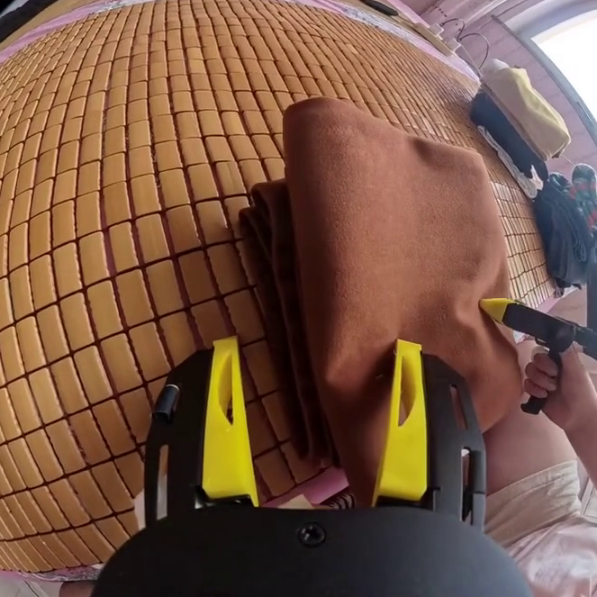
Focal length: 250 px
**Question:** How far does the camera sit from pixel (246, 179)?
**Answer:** Along the camera's viewing axis, pixel (246, 179) is 19.6 cm out.

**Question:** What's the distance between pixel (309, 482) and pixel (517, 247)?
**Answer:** The direct distance between pixel (309, 482) and pixel (517, 247) works out to 51.3 cm.

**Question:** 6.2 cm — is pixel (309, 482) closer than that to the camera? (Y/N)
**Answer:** N

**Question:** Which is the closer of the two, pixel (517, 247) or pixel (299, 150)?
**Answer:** Weighing pixel (517, 247) against pixel (299, 150) for camera distance, the nearer is pixel (299, 150).

